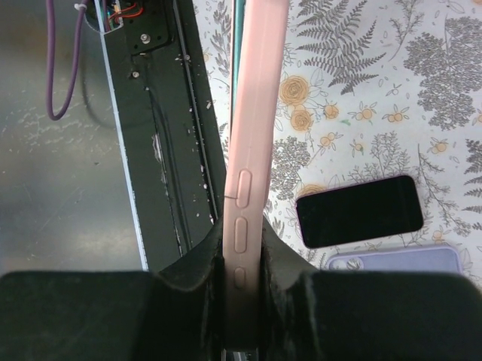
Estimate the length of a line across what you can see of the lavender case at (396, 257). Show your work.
Actual size ≈ 14.2 cm
Endpoints: (335, 256), (459, 260)
Size in the image = √((459 − 335)² + (260 − 256)²) = 124 px
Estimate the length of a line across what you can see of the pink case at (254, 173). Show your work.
Actual size ≈ 1.2 cm
Endpoints: (227, 171), (269, 175)
Size in the image = √((269 − 227)² + (175 − 171)²) = 42 px
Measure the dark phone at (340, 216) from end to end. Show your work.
Actual size ≈ 14.5 cm
Endpoints: (299, 225), (418, 201)
Size in the image = √((418 − 299)² + (225 − 201)²) = 121 px
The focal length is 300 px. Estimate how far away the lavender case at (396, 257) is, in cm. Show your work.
Distance from the camera = focal length × actual size ÷ size in the image = 300 × 14.2 ÷ 124 = 34.4 cm
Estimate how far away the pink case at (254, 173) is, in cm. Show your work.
Distance from the camera = focal length × actual size ÷ size in the image = 300 × 1.2 ÷ 42 = 8.6 cm
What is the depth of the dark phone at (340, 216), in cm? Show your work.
Distance from the camera = focal length × actual size ÷ size in the image = 300 × 14.5 ÷ 121 = 36.0 cm
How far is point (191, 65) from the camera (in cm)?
43.3
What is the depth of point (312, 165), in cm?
38.9
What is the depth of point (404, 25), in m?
0.358
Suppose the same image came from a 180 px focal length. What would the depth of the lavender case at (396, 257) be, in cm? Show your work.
Distance from the camera = focal length × actual size ÷ size in the image = 180 × 14.2 ÷ 124 = 20.6 cm
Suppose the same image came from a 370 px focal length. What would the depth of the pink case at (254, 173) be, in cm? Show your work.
Distance from the camera = focal length × actual size ÷ size in the image = 370 × 1.2 ÷ 42 = 10.6 cm
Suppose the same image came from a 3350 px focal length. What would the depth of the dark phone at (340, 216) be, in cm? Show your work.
Distance from the camera = focal length × actual size ÷ size in the image = 3350 × 14.5 ÷ 121 = 401.4 cm
